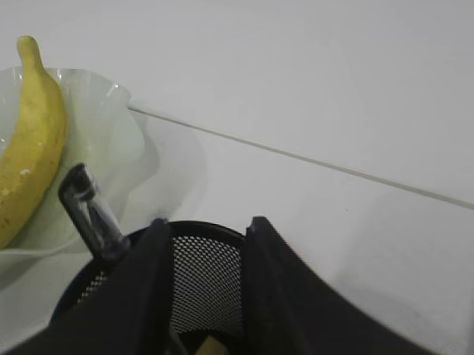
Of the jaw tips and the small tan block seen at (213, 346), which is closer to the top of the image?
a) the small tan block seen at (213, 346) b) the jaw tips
b
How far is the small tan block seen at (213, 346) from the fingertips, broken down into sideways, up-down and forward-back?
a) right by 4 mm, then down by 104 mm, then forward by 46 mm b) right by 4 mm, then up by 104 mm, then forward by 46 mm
a
